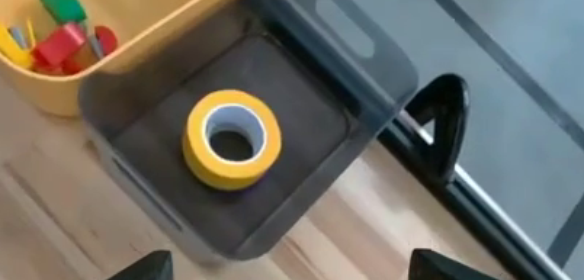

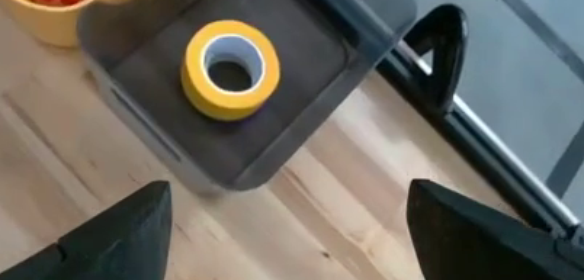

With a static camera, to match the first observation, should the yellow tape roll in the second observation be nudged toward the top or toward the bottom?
Toward the bottom
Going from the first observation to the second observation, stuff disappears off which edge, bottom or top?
Top
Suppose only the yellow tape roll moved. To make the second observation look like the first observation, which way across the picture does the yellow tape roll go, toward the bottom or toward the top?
Toward the bottom
